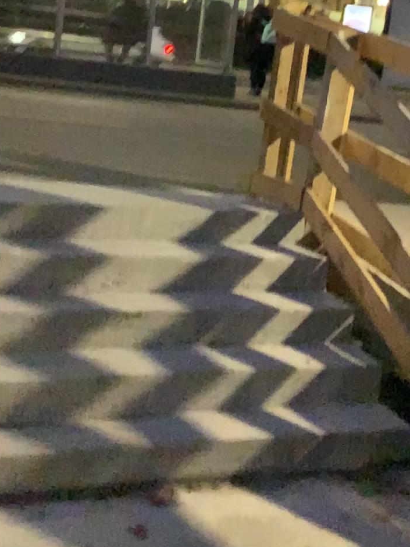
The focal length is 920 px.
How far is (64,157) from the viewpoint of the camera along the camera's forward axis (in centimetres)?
480

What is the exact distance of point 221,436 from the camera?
3670 mm

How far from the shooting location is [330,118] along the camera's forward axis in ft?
15.2

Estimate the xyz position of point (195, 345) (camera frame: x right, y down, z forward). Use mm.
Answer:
(-40, 304, 4030)

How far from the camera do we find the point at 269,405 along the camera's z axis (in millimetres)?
3854

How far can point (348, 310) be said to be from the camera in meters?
4.51

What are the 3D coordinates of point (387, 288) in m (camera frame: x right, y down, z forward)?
(0.85, 0.07, 4.29)

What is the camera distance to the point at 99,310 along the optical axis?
4.04 metres

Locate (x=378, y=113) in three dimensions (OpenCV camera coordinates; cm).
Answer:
(80, -73, 416)

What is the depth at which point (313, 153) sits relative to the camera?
4700 millimetres

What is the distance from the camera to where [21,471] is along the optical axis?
3.32 metres

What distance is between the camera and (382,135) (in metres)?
4.11
